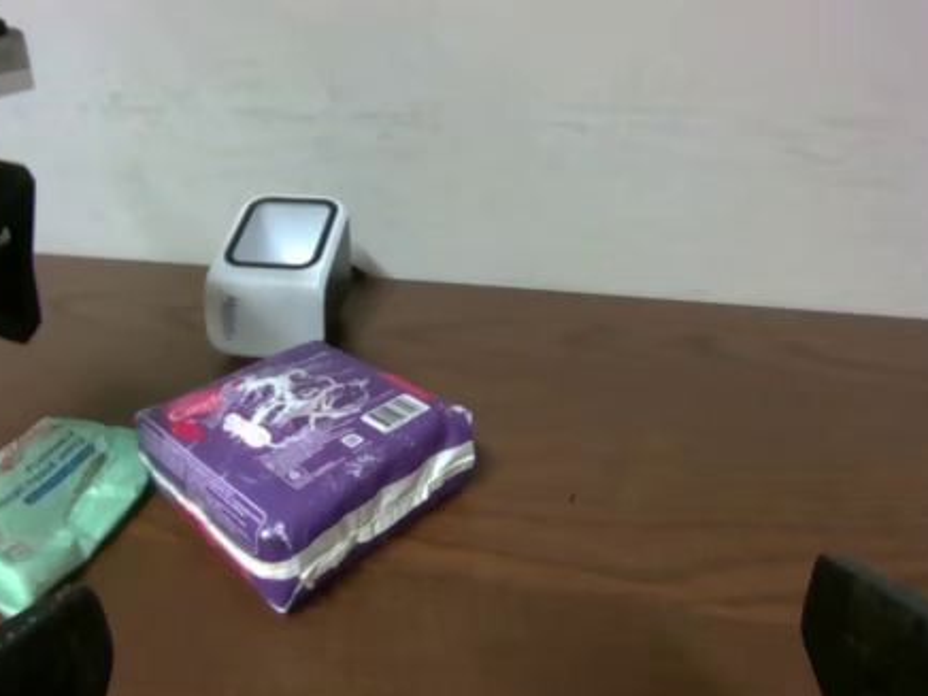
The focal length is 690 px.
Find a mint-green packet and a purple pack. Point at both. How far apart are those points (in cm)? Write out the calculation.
Mint-green packet: at (26, 518), depth ≈ 31.3 cm
Purple pack: at (309, 450), depth ≈ 30.9 cm
Gap in the image plane ≈ 13.4 cm
Depth gap = 31.3 - 30.9 = 0.4 cm
Distance = √(gap in the image plane² + depth gap²) = √(13.4² + 0.4²) = 13.4 cm
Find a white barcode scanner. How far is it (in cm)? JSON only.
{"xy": [277, 284], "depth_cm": 46.7}
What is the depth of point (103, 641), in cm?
9.5
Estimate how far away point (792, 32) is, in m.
0.476
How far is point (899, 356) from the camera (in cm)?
50.7
